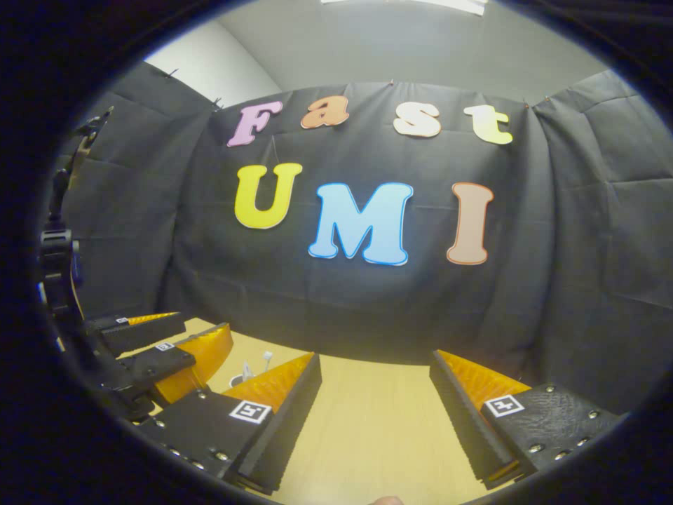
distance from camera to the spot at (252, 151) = 0.922 meters
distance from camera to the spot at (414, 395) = 0.440 meters
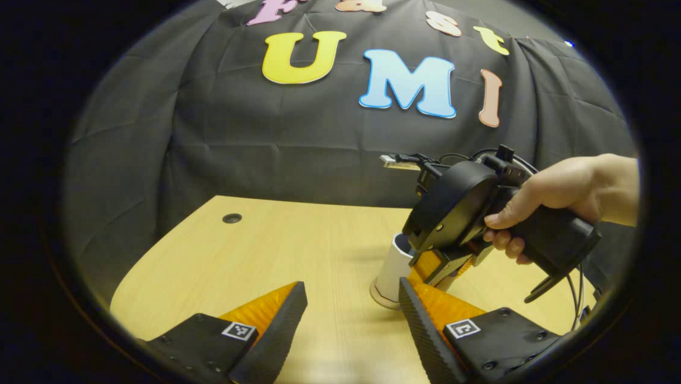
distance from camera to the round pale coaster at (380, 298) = 0.292 meters
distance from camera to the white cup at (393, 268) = 0.266 meters
